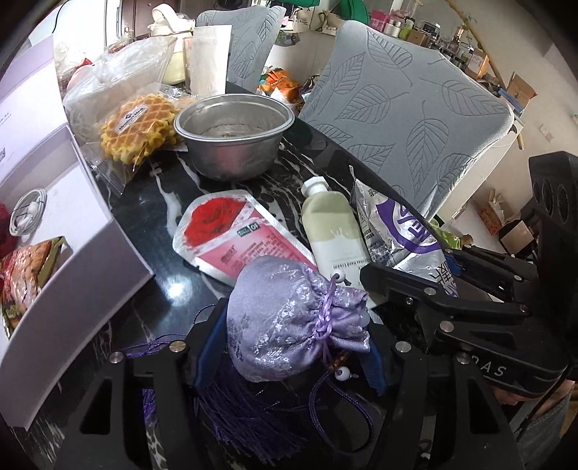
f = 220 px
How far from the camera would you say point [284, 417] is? 9.7 cm.
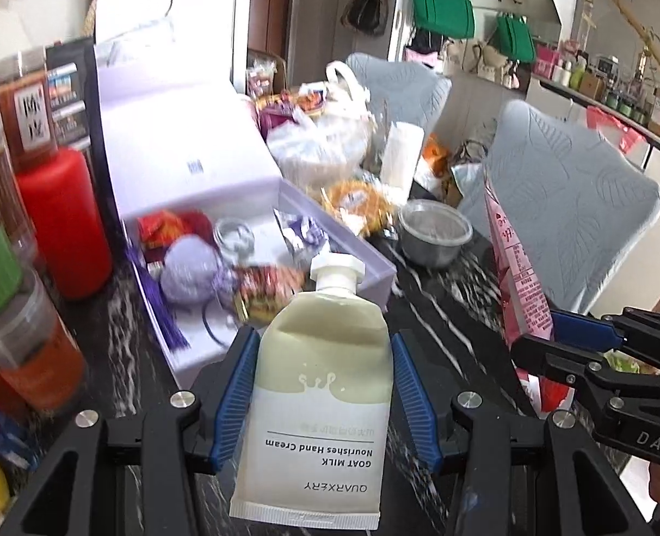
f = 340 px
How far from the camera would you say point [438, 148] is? 205.4 cm.
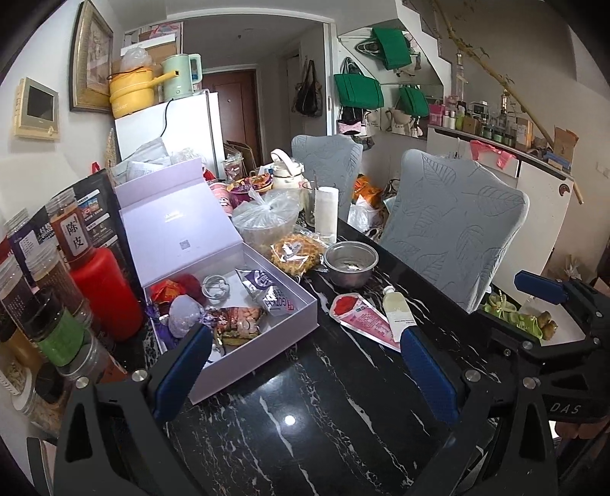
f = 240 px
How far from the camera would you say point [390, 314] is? 33.6 cm.
